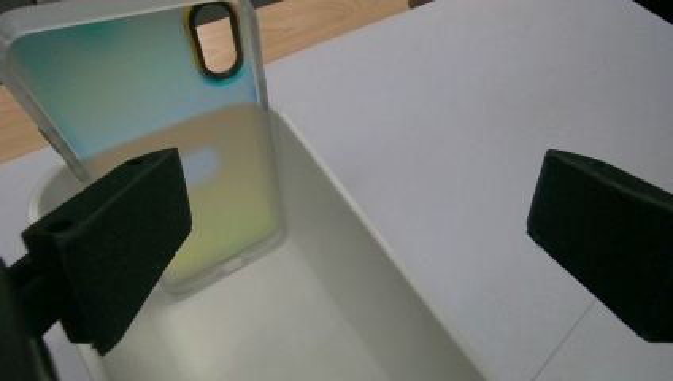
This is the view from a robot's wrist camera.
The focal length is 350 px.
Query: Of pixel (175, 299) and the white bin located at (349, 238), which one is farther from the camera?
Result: I think pixel (175, 299).
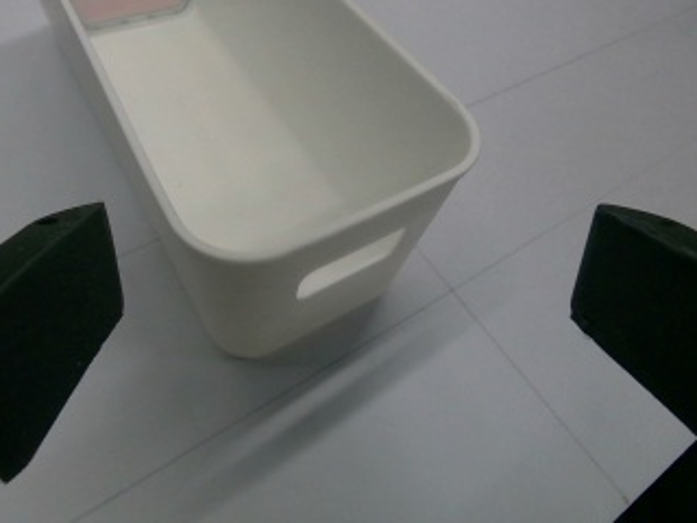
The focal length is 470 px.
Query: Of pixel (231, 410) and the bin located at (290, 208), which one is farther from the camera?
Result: I think the bin located at (290, 208).
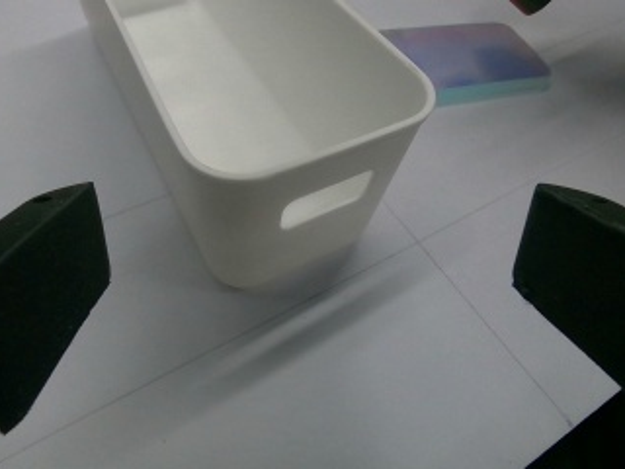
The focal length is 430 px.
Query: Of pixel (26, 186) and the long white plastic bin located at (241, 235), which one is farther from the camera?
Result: I think pixel (26, 186).
